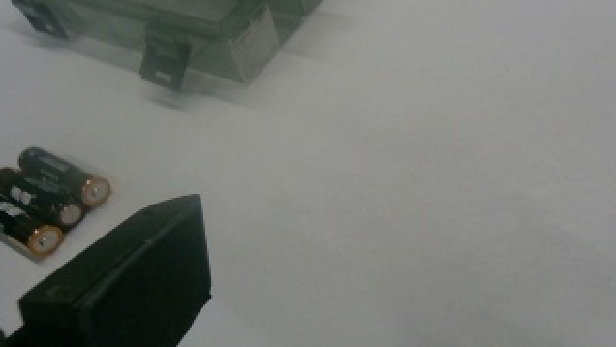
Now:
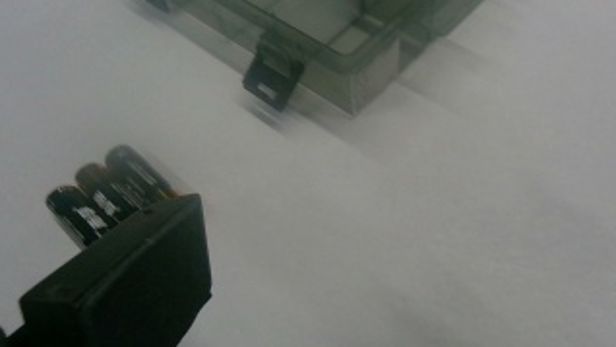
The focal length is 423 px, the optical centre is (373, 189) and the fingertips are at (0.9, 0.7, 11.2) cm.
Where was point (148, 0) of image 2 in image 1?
[47, 33]
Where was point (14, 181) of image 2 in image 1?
out of view
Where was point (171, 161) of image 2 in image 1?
[80, 152]
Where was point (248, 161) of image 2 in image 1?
[155, 140]
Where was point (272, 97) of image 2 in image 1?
[168, 81]
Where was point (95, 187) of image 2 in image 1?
[11, 184]
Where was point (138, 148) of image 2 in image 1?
[47, 147]
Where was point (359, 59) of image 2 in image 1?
[232, 25]
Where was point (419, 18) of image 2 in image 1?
out of view
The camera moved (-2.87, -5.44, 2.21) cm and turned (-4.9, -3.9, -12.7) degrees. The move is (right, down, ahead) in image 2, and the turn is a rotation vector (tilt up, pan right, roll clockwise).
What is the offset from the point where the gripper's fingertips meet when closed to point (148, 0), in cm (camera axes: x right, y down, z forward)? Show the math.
Same point in image 1: (47, 33)
Lens distortion: small
With the camera's turn undone = (47, 33) rotated by (4.9, 3.9, 12.7) degrees = (123, -67)
Parallax in y = -67 − 0 = -67 px
Pixels from centre = -67 − 189 = -256 px
Depth = (focal length × move down − pixels from centre × move ahead) / parallax = (423 × (-5.44) − (-256) × 2.21) / (-67) = (-2301.12 − (-565.76)) / (-67) = -1735.36 / (-67) = 25.9 cm
Right of the camera ≈ -14.0 cm
Down from the camera ≈ -11.6 cm
From the fingertips = (right, down, depth) − fingertips = (-14.0, -11.6, 25.9) − (0.9, 0.7, 11.2) = (-14.9, -12.3, 14.7) cm
If I closed now, would that point be between the fingertips? no
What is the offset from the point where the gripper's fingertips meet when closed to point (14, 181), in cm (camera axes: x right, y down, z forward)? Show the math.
Same point in image 1: out of view, so can't triangulate
Estimated depth ≈ 20.1 cm
Right of the camera ≈ -17.3 cm
Down from the camera ≈ -0.4 cm
From the fingertips = (right, down, depth) − fingertips = (-17.3, -0.4, 20.1) − (0.9, 0.7, 11.2) = (-18.2, -1.1, 8.9) cm
If I closed now, would that point be between the fingertips? no
